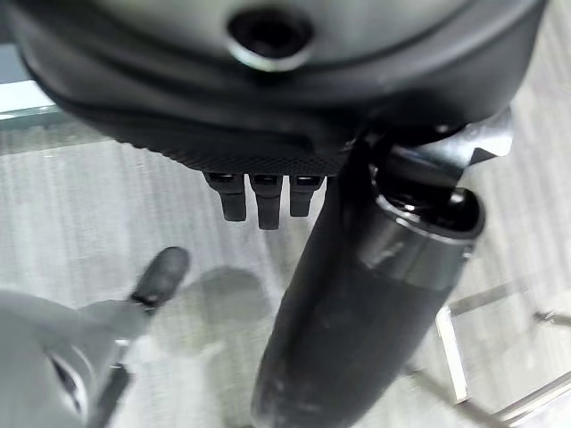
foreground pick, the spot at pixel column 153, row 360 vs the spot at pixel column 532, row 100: the spot at pixel column 153, row 360
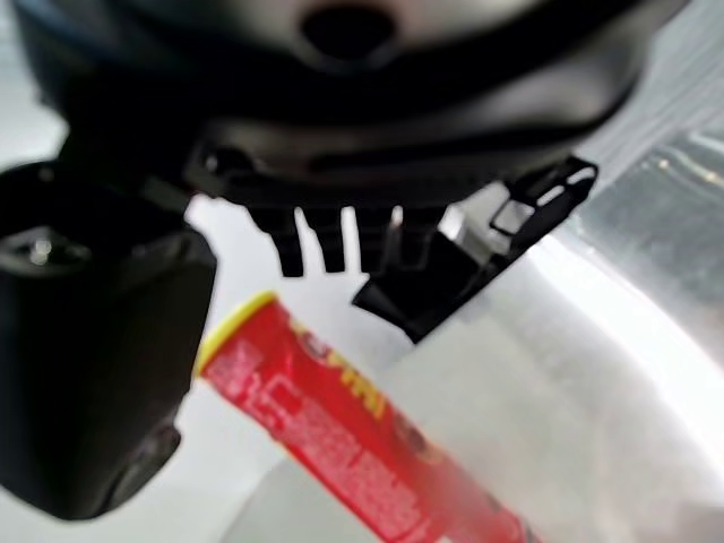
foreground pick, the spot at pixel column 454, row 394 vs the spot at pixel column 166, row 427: the spot at pixel column 166, row 427
